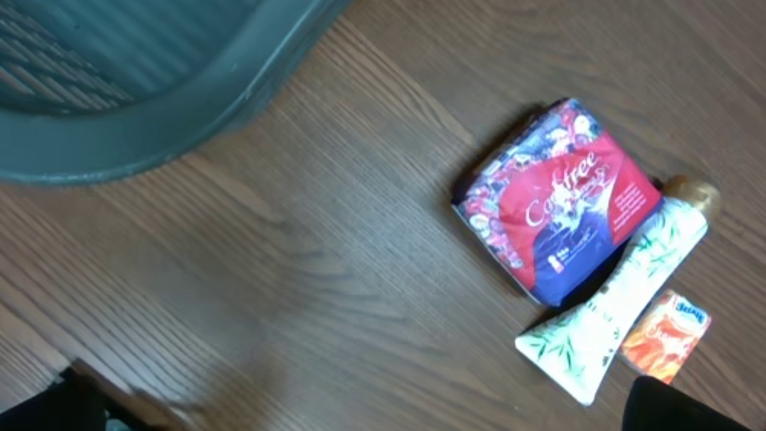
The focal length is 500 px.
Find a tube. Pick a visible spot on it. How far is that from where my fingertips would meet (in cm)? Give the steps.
Where the fingertips would meet: at (351, 404), depth ≈ 9.5 cm
Tube: at (572, 344), depth ≈ 40.4 cm
Ahead = object depth - fingertip depth = 40.4 - 9.5 = 30.9 cm
Right of the fingertips ≈ 17.8 cm
Down from the fingertips ≈ 6.1 cm
Total distance = √(ahead² + right² + down²) = √(30.9² + 17.8² + 6.1²) = 36.2 cm
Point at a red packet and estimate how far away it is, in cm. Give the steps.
Position in the image: (667, 333)
Edge pixels: (640, 371), (689, 301)
Span in pixels = √((689 - 640)² + (371 - 301)²) = 85 px
Actual span ≈ 7.5 cm
Depth = focal length · actual span / span in pixels = 500 · 7.5 / 85 = 44.1 cm
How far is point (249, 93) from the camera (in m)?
0.186
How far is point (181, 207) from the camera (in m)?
0.404
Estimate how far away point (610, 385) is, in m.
0.457
